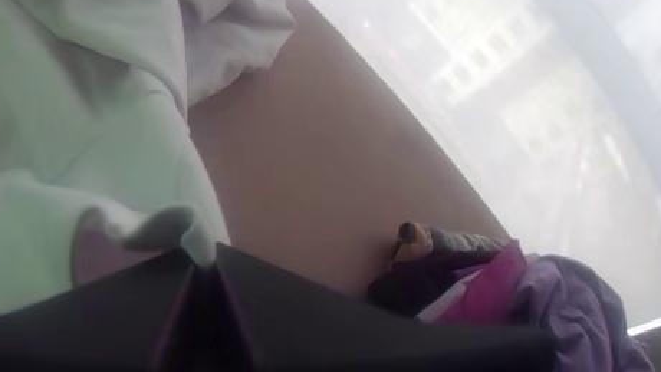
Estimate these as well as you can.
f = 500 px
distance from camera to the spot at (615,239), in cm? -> 72.3
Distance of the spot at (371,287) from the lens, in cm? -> 42.6
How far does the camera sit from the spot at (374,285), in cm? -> 42.2
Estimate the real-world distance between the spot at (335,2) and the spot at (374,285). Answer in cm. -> 52.1
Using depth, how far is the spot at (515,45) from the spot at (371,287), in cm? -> 44.7
